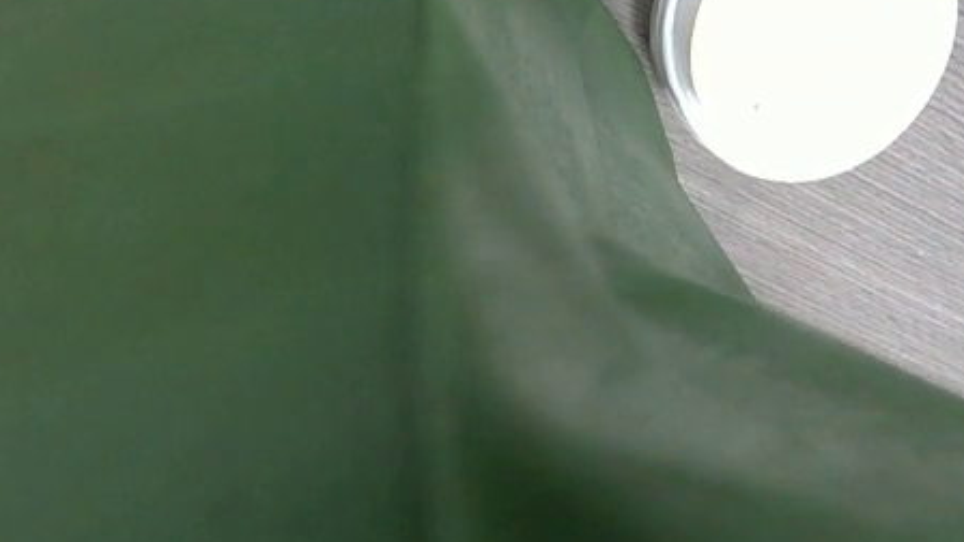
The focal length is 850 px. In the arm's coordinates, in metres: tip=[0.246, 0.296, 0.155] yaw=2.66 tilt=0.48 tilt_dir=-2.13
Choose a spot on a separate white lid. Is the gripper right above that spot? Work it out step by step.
Separate white lid: at (807, 1)
Spot straight below the gripper: (493, 113)
Offset right in the image ~ 0.090 m
Offset up in the image ~ 0.041 m
Image right, in the arm's axes = (cos(yaw), sin(yaw)) = (cos(2.66), sin(2.66)) = (-0.886, 0.463)
Image up, in the arm's axes = (-sin(yaw), cos(yaw)) = (-0.463, -0.886)
Move = offset right * image right + offset up * image up = 0.090 * (-0.886, 0.463) + 0.041 * (-0.463, -0.886) = (-0.099, 0.005) m
Goal = tip + move = (0.246, 0.296) + (-0.099, 0.005) = (0.147, 0.301) m
Distance to move = sqrt((-0.099)**2 + 0.005**2) = 0.099 m
Lined up (within 0.02 m)? 0.099 >= 0.02, so no
